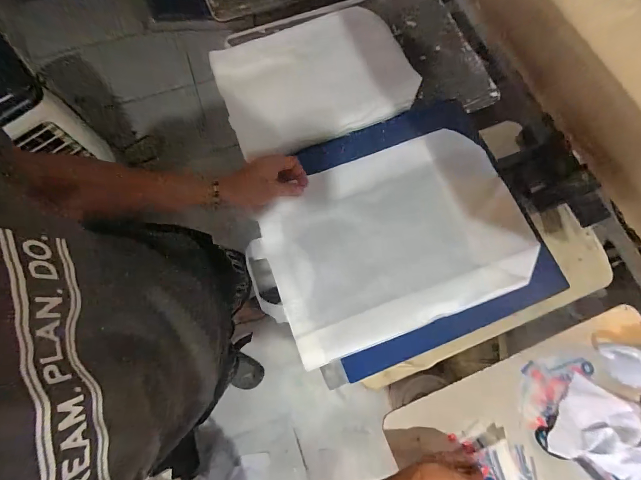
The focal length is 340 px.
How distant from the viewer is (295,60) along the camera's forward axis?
0.759m

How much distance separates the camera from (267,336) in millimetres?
1316

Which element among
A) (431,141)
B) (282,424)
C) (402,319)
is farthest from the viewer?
(282,424)

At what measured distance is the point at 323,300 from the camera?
0.534m

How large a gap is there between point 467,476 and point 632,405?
1.109ft

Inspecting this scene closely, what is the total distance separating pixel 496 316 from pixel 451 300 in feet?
0.240

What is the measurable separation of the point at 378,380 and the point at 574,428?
34.1 centimetres

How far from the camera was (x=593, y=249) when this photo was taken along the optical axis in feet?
2.255

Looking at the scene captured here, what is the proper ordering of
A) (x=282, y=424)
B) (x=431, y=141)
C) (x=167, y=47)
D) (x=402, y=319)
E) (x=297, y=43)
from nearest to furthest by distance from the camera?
(x=402, y=319) < (x=431, y=141) < (x=297, y=43) < (x=167, y=47) < (x=282, y=424)

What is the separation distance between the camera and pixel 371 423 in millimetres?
1231

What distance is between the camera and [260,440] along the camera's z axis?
1228 millimetres

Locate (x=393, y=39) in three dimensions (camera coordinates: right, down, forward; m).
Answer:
(0.173, -0.478, 0.804)

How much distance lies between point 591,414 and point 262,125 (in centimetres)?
82.4

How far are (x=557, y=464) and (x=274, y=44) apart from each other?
0.993m

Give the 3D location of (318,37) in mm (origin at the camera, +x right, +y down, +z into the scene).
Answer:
(-5, -464, 774)

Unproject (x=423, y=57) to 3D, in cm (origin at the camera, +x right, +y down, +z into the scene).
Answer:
(24.5, -43.3, 80.4)

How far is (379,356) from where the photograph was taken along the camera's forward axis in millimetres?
509

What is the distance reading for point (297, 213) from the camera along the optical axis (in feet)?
1.804

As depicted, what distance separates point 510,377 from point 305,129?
62.1 cm

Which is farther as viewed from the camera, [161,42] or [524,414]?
[161,42]

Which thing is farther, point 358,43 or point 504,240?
point 358,43

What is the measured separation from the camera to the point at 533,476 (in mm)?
582
